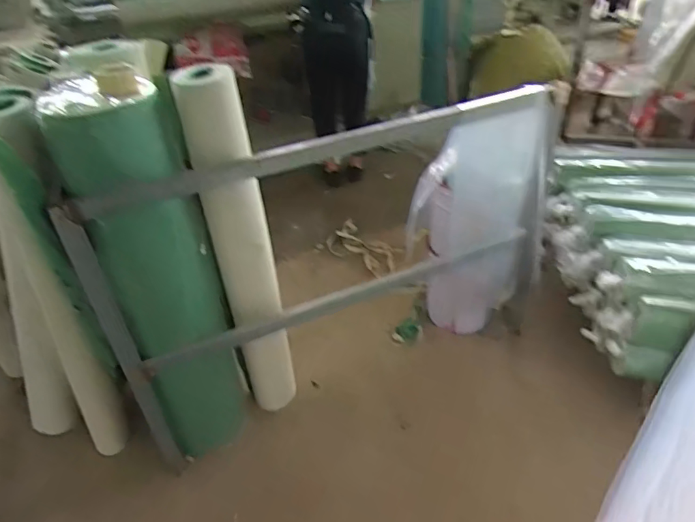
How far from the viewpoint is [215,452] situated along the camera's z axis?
66.11 inches

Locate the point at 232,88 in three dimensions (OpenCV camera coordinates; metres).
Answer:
(-0.287, -0.430, 1.237)

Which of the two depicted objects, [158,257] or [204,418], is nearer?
[158,257]

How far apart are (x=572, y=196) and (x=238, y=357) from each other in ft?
5.017

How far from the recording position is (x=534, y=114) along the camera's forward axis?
1.553 meters

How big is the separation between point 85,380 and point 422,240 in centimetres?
131.5

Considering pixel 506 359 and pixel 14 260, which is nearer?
pixel 14 260

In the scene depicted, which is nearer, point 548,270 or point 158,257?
point 158,257

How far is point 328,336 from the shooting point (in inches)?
77.69

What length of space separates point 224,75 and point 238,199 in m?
0.328

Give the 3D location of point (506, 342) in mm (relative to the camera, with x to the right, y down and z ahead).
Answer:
(682, 347, 2125)

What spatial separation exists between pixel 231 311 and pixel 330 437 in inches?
27.57

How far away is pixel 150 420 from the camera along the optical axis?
4.800 ft

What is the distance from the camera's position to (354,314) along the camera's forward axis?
201.2cm

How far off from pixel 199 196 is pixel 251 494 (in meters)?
1.052

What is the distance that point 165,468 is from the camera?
1.569m

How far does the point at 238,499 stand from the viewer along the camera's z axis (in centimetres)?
165.9

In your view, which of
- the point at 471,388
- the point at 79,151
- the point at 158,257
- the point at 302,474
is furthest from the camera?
the point at 471,388

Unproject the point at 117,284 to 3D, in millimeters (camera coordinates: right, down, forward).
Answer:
(-567, 59, 1226)

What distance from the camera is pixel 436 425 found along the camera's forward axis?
1996mm

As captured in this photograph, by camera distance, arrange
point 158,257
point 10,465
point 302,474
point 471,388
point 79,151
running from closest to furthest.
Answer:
point 79,151 < point 158,257 < point 10,465 < point 302,474 < point 471,388

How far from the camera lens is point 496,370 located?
6.748ft

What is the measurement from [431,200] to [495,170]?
0.293 m
